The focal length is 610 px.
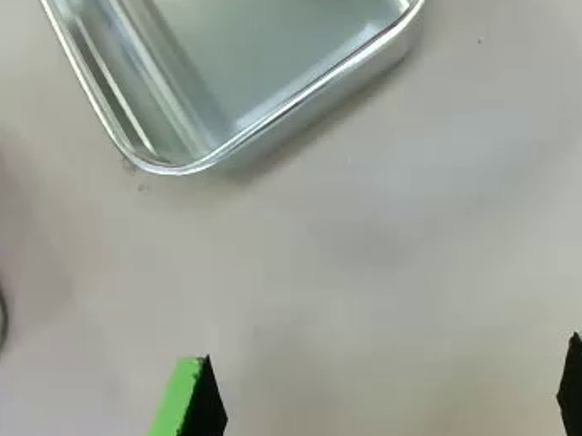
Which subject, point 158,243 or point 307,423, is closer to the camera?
point 307,423

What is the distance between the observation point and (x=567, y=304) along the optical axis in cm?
21.6

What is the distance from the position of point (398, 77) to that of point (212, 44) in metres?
0.08

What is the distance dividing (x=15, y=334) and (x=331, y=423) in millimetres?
161

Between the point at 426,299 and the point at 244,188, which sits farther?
the point at 244,188

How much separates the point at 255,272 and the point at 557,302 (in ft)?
0.40

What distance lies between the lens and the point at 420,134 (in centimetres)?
23.5

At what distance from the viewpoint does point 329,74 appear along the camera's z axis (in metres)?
0.20

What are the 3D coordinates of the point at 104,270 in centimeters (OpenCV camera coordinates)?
(-8.5, 2.4, 26.8)

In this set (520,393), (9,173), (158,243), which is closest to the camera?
(520,393)

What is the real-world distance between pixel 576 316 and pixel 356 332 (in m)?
0.09

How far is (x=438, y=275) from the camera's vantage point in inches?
9.06

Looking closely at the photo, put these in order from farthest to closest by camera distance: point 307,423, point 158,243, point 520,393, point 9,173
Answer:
1. point 9,173
2. point 158,243
3. point 307,423
4. point 520,393

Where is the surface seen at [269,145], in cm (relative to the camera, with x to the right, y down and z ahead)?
(-0.8, -2.7, 22.9)

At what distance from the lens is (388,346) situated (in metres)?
0.23

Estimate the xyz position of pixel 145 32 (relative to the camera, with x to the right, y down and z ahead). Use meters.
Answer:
(-0.067, -0.083, 0.262)

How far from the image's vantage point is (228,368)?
9.85 inches

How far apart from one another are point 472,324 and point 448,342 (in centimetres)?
1.2

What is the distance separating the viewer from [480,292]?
225 millimetres

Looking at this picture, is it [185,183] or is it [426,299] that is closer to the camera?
[426,299]

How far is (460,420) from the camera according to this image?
22.4 cm

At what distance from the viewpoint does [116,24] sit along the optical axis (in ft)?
0.86

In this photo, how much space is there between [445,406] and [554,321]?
5.4cm
